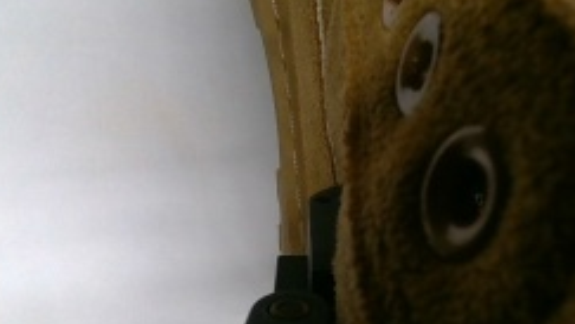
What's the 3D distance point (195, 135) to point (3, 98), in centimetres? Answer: It comes to 7.7 cm.
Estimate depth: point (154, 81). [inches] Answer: Its depth is about 8.8 in.
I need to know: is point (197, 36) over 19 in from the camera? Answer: No
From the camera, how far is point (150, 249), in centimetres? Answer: That's 22.9 cm.
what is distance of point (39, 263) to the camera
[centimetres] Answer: It's about 22.4 cm away.
